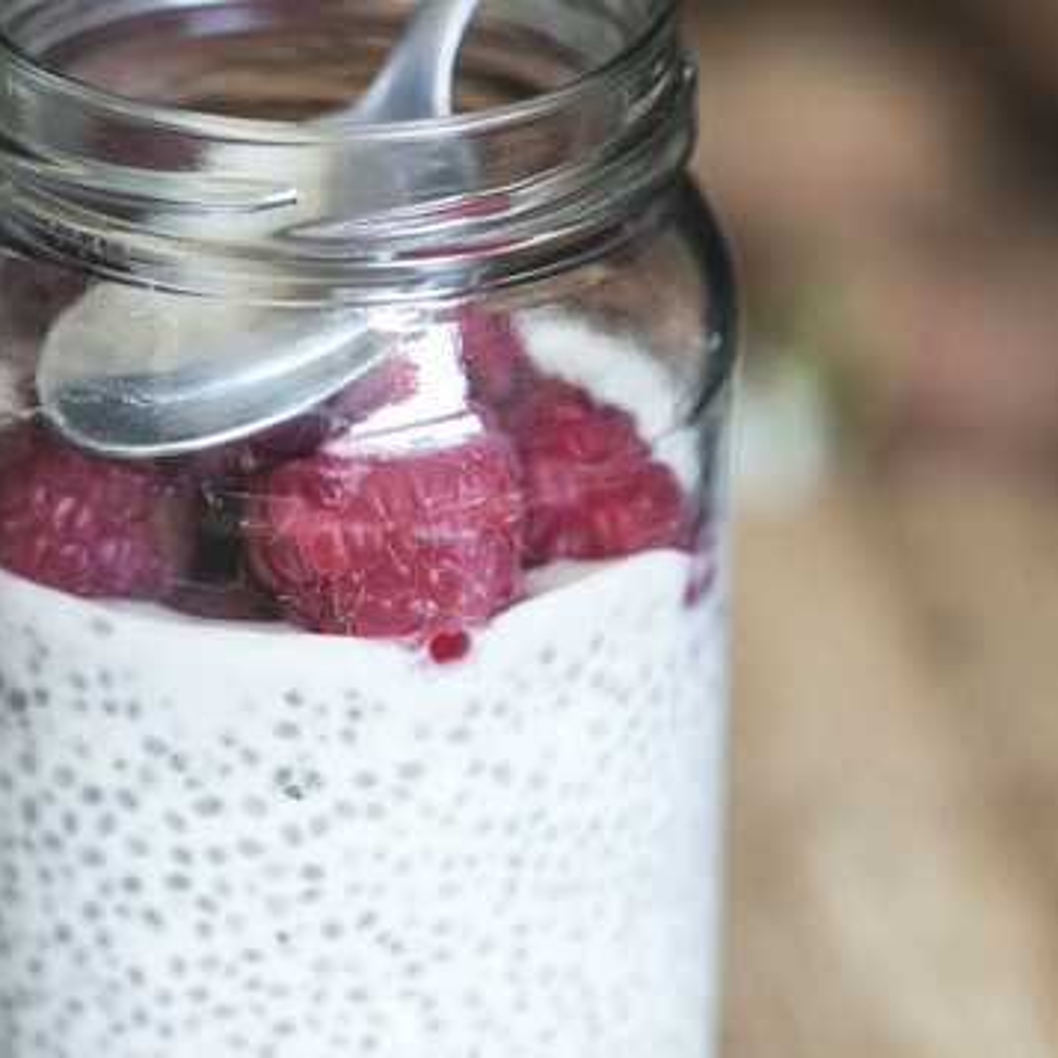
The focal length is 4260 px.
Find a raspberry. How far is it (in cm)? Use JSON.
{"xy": [392, 537], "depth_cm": 33.0}
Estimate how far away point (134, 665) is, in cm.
33.6
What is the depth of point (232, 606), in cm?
33.2
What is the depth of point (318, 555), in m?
0.329
